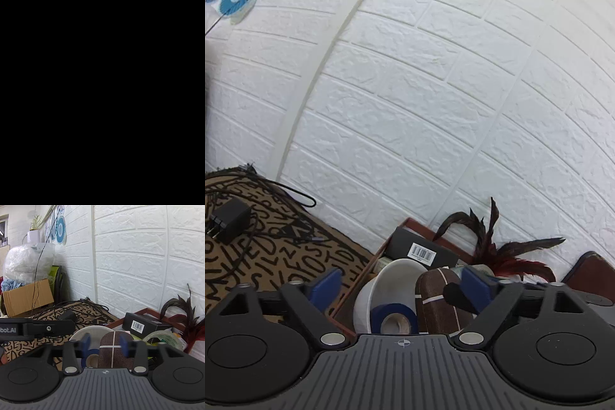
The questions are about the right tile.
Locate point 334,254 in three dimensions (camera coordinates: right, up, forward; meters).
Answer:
(-0.134, -0.085, 0.394)

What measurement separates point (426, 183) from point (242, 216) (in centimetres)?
31.1

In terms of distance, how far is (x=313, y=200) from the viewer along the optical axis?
0.449 metres

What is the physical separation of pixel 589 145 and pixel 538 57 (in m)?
0.186

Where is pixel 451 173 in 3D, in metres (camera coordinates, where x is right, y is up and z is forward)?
(0.072, 0.055, 0.404)

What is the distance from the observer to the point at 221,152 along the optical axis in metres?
0.466

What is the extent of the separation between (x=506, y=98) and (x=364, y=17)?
0.306m

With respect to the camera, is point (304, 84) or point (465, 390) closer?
point (465, 390)

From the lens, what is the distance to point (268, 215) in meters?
0.372

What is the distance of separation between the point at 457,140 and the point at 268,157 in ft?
1.302

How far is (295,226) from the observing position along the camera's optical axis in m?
0.392

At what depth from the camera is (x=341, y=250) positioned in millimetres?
414

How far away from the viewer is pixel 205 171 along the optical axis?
492 mm

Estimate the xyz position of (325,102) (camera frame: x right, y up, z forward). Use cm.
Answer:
(-15.9, 19.7, 40.0)

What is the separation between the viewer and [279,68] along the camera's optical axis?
388 millimetres

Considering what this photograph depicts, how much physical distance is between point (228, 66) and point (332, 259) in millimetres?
577

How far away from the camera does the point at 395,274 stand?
22.9cm

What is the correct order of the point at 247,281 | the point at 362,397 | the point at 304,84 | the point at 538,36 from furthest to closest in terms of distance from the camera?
the point at 304,84 → the point at 538,36 → the point at 247,281 → the point at 362,397

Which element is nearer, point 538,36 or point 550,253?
point 538,36

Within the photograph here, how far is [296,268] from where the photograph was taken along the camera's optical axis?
31.3cm

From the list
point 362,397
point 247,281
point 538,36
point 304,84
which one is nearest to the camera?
point 362,397

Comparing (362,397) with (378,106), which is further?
(378,106)

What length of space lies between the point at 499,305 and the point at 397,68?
1.317 ft
